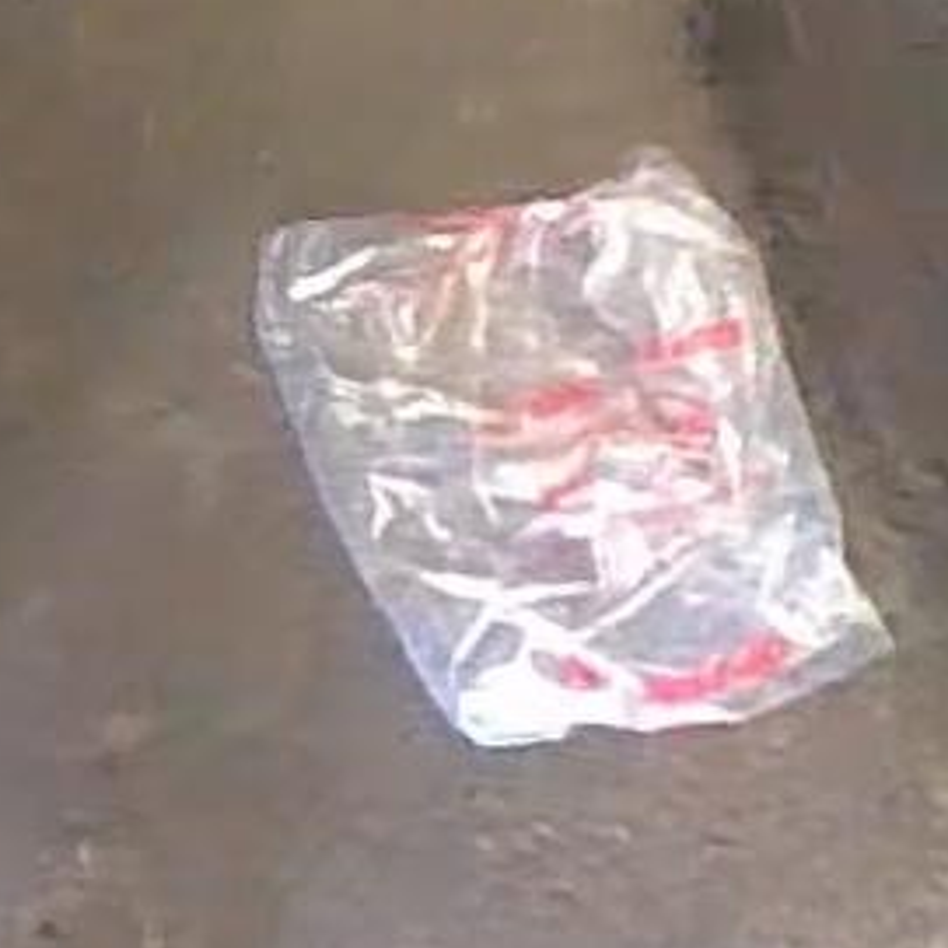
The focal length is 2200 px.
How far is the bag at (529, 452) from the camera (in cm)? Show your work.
Endpoints: (476, 207), (653, 732)
Real size: about 17.1 cm
Apparent size = sqrt((653 - 476)^2 + (732 - 207)^2) = 554 px
Distance = focal length * real size / apparent size = 2200 * 17.1 / 554 = 67.9 cm
